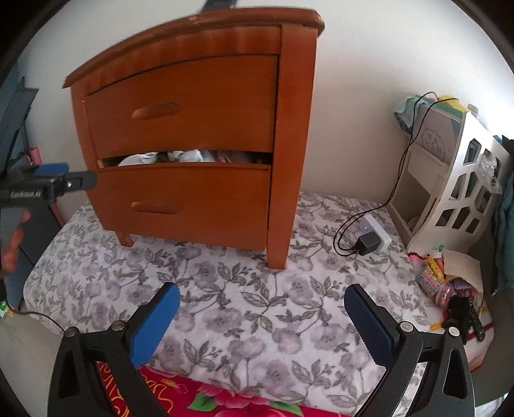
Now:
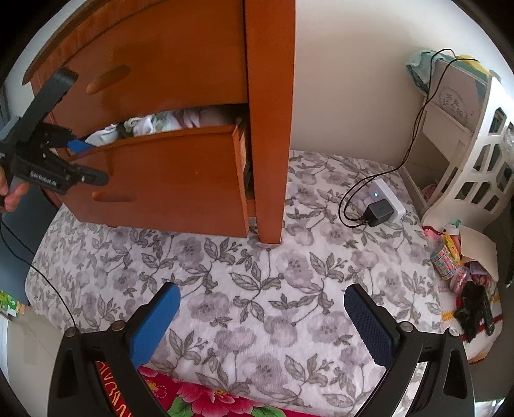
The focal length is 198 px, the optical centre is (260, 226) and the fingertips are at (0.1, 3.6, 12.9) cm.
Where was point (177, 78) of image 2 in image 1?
[218, 124]
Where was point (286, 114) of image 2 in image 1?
[299, 162]
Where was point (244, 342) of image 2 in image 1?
[255, 350]
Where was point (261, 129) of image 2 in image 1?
[280, 172]
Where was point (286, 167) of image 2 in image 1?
[295, 202]
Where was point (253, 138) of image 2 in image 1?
[273, 179]
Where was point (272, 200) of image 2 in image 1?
[282, 229]
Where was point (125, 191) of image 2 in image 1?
[165, 204]
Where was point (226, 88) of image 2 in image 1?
[256, 138]
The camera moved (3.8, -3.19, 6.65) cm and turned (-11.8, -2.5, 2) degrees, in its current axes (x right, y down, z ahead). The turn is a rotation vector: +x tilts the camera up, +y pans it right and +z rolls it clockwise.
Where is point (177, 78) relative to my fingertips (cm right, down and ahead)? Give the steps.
Same point in image 1: (218, 124)
Lens distortion: too large to triangulate
Estimated depth ≈ 15.9 cm
Right of the camera ≈ -9.2 cm
Down from the camera ≈ -16.5 cm
From the fingertips = (right, down, depth) - fingertips = (-9.2, -16.5, 15.9) - (0.1, 3.6, 12.9) = (-9.3, -20.1, 3.0) cm
Between the fingers? no
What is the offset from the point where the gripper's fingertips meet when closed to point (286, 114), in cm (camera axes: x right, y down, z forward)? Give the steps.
Same point in image 1: (299, 162)
Lens distortion: large, but it has little effect on this depth
Without the rotation = (299, 162) rotated by (11.8, 2.5, -2) degrees = (309, 110)
Disparity in x = 309 - 286 = 23 px
Pixels from centre = 309 - 260 = 49 px
Depth = (focal length × move right - pixels from centre × move ahead) / disparity = (198 × 3.8 - 49 × 6.65) / 23 = (752.4 - 325.85) / 23 = 426.55 / 23 = 18.5 cm
Right of the camera ≈ 2.8 cm
Down from the camera ≈ -12.0 cm
From the fingertips = (right, down, depth) - fingertips = (2.8, -12.0, 18.5) - (0.1, 3.6, 12.9) = (2.7, -15.6, 5.6) cm
Between the fingers? no
